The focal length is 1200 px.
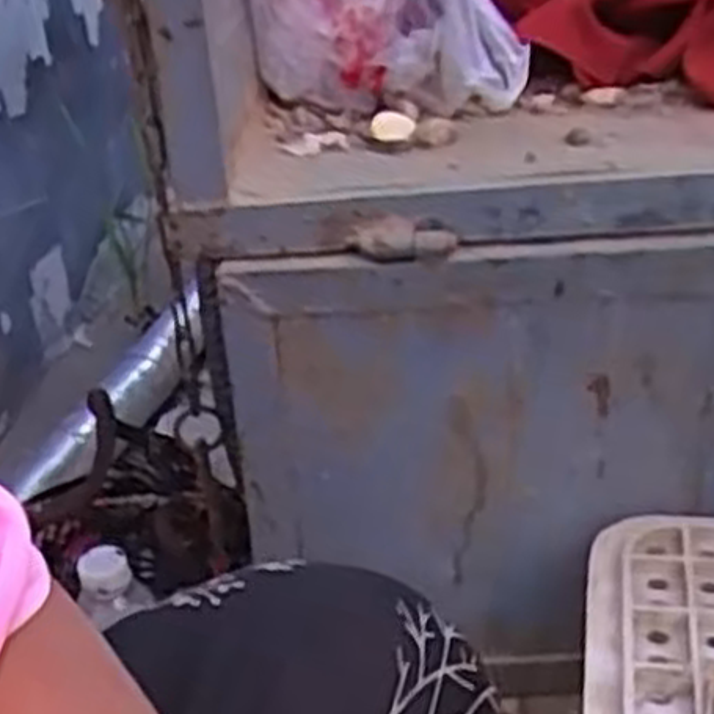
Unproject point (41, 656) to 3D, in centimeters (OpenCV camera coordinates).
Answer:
(-7.5, 7.1, 27.8)

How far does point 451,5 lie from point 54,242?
0.739 meters

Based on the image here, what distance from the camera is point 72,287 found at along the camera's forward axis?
52.76 inches

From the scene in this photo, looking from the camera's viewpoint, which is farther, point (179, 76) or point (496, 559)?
point (496, 559)

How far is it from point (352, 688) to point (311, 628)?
0.082 ft

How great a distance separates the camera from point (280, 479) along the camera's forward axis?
0.636m

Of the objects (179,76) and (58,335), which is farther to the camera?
(58,335)

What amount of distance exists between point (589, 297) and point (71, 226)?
866mm

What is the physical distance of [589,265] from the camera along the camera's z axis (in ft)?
1.918

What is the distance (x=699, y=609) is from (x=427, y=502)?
0.505 feet

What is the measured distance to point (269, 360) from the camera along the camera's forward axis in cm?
60.5

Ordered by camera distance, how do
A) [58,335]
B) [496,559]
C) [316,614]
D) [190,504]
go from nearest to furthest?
[316,614], [496,559], [190,504], [58,335]

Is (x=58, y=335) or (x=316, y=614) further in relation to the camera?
(x=58, y=335)

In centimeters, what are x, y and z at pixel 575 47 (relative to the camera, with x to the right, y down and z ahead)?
(12.8, -18.2, 71.9)

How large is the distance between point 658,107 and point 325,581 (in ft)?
1.325

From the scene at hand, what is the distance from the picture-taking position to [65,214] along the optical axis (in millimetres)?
1313

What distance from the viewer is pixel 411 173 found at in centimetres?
60.1

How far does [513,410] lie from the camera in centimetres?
63.0

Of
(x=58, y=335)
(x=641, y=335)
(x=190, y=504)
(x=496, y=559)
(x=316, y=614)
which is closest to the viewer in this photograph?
(x=316, y=614)

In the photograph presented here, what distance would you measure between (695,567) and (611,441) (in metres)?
0.080

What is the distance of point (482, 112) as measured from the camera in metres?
0.680

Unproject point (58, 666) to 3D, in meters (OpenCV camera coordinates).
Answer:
(-0.071, 0.074, 0.280)

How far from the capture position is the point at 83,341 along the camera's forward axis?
4.398ft
